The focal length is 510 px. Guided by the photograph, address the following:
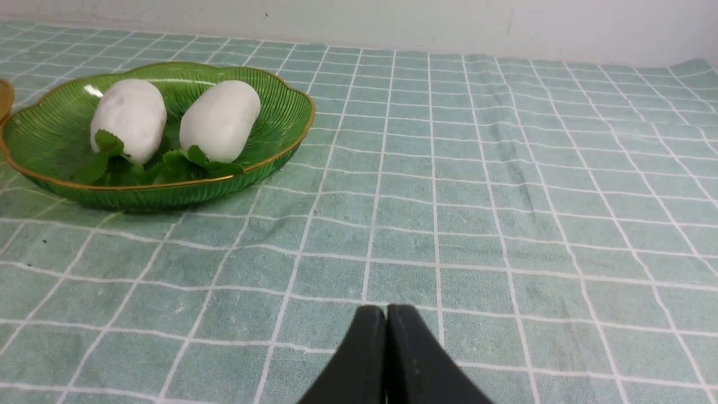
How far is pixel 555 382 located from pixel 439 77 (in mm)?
460

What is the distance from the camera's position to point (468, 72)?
2.210 ft

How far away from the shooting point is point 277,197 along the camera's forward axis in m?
0.409

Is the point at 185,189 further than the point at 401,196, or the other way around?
the point at 401,196

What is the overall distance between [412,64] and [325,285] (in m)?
0.446

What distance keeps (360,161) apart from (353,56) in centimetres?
29.3

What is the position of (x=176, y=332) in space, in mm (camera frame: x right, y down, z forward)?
(-111, 70, 293)

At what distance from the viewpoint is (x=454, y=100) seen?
0.592m

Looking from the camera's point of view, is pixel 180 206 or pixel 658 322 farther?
pixel 180 206

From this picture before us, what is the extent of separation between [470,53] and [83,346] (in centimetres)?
62.3

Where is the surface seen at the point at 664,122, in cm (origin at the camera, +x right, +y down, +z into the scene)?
(32.7, -9.9, 56.9)

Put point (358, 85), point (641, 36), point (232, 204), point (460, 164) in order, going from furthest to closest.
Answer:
1. point (641, 36)
2. point (358, 85)
3. point (460, 164)
4. point (232, 204)

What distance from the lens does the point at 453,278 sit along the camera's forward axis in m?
0.342

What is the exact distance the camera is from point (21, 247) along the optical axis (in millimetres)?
343

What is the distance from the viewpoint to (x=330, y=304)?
0.316m

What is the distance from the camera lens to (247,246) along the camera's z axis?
358mm

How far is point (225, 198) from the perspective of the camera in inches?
15.90

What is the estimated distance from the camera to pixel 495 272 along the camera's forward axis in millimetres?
348

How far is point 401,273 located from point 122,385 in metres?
0.175

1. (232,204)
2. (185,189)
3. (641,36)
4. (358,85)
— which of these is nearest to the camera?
(185,189)

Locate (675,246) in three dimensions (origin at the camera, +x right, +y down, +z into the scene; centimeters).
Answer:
(22.9, 2.6, 38.2)

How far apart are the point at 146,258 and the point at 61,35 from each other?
550mm

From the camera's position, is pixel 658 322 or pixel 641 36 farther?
pixel 641 36
